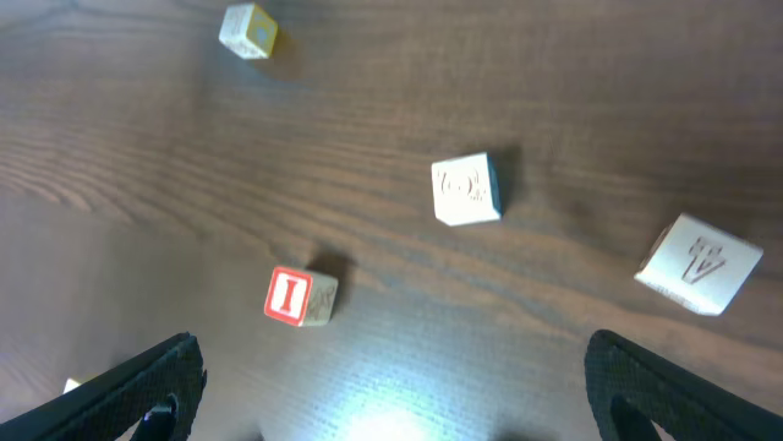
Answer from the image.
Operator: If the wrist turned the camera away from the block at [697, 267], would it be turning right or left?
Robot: left
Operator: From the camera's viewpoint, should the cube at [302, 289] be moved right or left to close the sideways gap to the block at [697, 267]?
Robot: right
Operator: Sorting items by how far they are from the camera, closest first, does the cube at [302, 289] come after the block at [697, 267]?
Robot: yes
